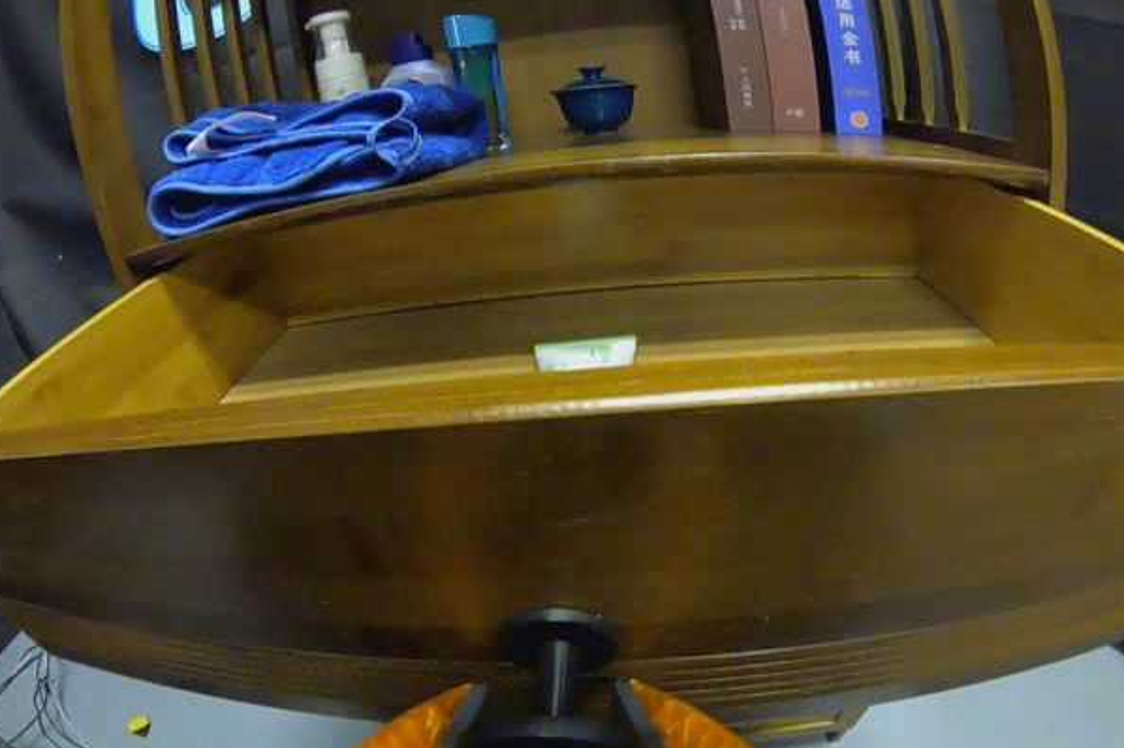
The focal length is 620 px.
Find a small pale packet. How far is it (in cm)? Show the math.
Location: (585, 352)
Edge pixels: (534, 359), (635, 349)
Size in pixels = sqrt((635 - 534)^2 + (359 - 349)^2) = 101 px
Actual size ≈ 5.2 cm
Distance = focal length * actual size / size in pixels = 620 * 5.2 / 101 = 31.9 cm
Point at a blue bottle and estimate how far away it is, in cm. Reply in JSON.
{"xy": [476, 72], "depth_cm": 40.2}
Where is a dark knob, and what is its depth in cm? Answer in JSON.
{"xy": [559, 651], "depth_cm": 13.1}
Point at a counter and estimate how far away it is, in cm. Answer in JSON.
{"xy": [655, 162], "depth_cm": 24.9}
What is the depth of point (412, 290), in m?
0.42
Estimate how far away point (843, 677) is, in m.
0.14
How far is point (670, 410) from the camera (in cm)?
10.6
